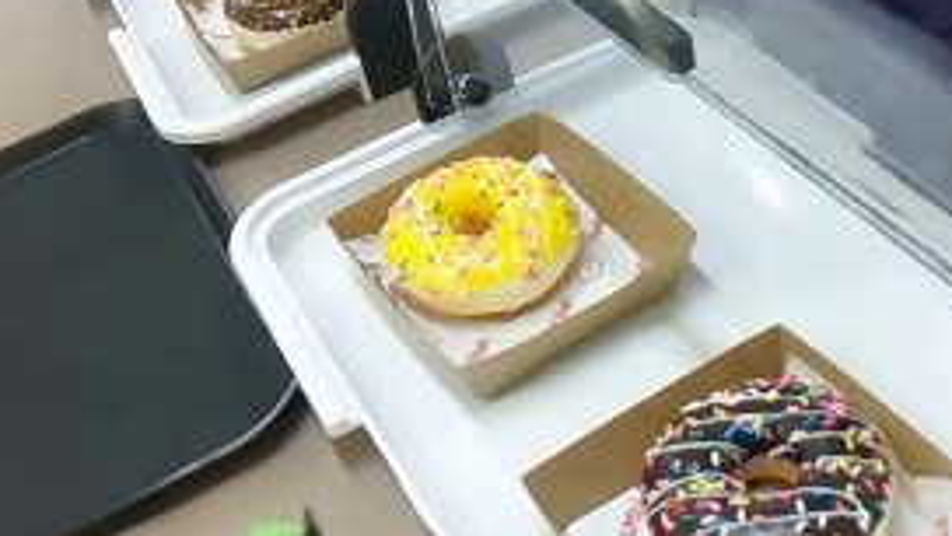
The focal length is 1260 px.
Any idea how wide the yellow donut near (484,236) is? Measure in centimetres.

9.4

